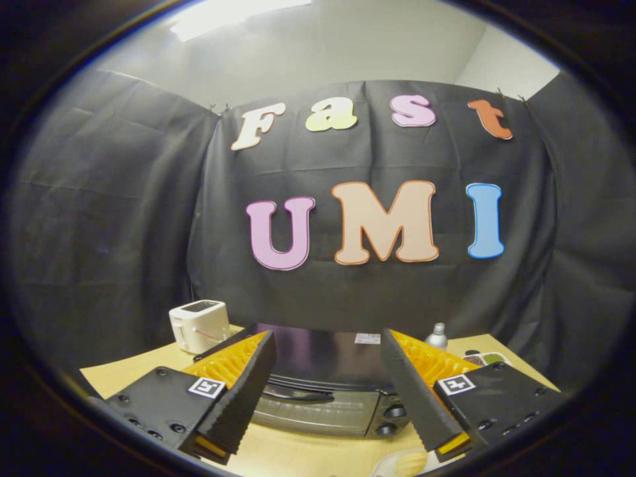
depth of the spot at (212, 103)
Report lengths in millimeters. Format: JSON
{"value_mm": 1011}
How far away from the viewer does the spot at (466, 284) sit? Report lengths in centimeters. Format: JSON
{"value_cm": 61.4}
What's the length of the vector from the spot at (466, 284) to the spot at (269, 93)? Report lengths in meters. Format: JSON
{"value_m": 1.456}
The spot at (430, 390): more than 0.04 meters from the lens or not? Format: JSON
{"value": true}
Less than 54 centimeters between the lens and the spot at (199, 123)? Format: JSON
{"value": false}
